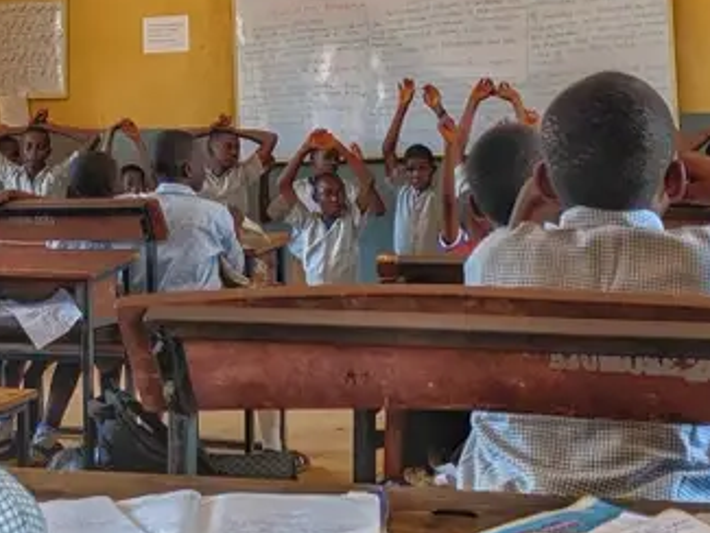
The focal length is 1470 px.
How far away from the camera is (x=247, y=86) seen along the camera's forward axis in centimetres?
891

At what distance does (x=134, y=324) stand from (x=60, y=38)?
774 centimetres

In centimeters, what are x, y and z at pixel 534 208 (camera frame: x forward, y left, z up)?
(269, -32, 11)

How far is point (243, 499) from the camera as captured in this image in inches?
59.8

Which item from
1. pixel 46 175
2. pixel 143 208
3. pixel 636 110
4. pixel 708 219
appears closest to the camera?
pixel 636 110

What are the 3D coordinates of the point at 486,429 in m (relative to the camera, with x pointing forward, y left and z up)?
(2.08, -0.18, -0.23)

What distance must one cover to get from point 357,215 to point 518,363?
525 centimetres

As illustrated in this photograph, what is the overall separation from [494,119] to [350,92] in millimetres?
949

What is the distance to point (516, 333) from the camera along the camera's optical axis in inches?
68.0

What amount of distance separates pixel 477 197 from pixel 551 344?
220cm

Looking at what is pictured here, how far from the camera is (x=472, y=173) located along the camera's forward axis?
3824 mm

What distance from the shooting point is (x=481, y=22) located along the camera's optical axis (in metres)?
8.37

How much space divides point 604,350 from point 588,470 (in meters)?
0.32

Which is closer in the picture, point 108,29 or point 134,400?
point 134,400

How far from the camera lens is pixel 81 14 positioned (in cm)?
933

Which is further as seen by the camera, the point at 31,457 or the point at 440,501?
the point at 31,457

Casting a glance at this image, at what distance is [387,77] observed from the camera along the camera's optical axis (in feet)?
28.2

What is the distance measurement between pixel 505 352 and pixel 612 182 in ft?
1.74

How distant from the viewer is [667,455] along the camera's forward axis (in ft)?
6.38

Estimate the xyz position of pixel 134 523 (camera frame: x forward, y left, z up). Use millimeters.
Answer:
(1421, 216, -251)

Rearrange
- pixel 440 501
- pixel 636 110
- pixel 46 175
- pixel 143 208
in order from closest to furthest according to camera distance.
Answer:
pixel 440 501
pixel 636 110
pixel 143 208
pixel 46 175

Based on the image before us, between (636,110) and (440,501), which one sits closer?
(440,501)

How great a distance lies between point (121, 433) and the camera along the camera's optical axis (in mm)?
3574
